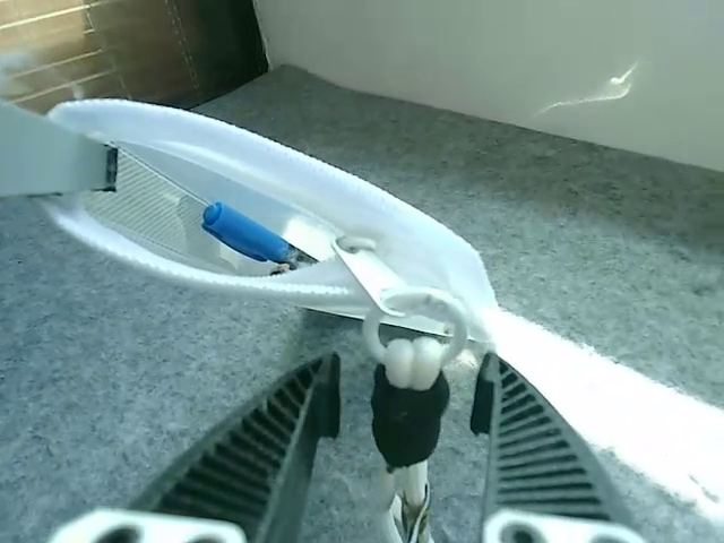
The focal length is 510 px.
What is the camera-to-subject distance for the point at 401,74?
0.563 meters

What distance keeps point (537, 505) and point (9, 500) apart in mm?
292

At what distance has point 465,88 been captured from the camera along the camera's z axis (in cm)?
51.6

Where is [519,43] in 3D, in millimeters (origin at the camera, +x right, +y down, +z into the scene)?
(127, -201, 450)

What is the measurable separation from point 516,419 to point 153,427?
24.2 centimetres

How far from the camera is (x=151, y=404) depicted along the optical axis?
297mm

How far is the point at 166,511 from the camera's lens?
7.6 cm

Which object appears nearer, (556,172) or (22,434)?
(22,434)

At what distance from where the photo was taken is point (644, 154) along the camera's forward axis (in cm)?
42.7

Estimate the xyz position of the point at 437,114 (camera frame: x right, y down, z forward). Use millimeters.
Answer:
(65, -165, 534)

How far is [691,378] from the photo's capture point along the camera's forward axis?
26.5 cm

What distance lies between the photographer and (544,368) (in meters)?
0.281

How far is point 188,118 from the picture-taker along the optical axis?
12.6cm

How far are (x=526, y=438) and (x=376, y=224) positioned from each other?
5.5cm

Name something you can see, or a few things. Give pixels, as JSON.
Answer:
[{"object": "blue pen", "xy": [250, 233]}]

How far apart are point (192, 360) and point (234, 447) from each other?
0.801 feet

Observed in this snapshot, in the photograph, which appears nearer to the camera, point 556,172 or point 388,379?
point 388,379

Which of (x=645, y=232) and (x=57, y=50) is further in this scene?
(x=57, y=50)
